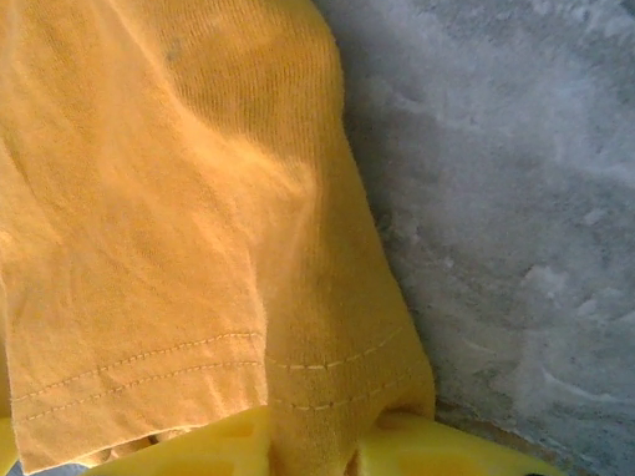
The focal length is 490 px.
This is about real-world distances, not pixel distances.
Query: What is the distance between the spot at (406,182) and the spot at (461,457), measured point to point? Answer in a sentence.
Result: It's about 1.6in.
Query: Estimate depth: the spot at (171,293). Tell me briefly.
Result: 4.4in, roughly.
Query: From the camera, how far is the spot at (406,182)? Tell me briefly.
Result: Maybe 2.9in.
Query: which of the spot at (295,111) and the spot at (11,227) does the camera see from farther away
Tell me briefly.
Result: Probably the spot at (11,227).
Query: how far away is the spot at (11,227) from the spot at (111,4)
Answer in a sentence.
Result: They're about 2.9in apart.
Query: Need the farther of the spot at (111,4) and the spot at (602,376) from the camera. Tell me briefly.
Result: The spot at (111,4).
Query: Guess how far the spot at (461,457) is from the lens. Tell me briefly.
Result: About 2.8in from the camera.
